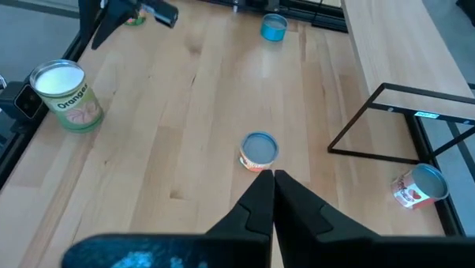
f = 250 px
Sorting the image centre and the pink-labelled can located at [420, 188] by x ascending, which comes first, the object or the centre?
a: the object
b: the centre
b

After applying np.flipud to the image, which would appear lower, the pink-labelled can located at [420, 188] or the green can located at [58, 83]?
a: the pink-labelled can
b: the green can
b

If the photo were a map with north at the top, would the green can located at [58, 83] be south of the pink-labelled can located at [420, 188]?
a: no
b: yes
a

If the green can located at [58, 83] tows the pink-labelled can located at [420, 188] behind it, which way is the pair heading in the image, right or left?
a: right
b: left
b

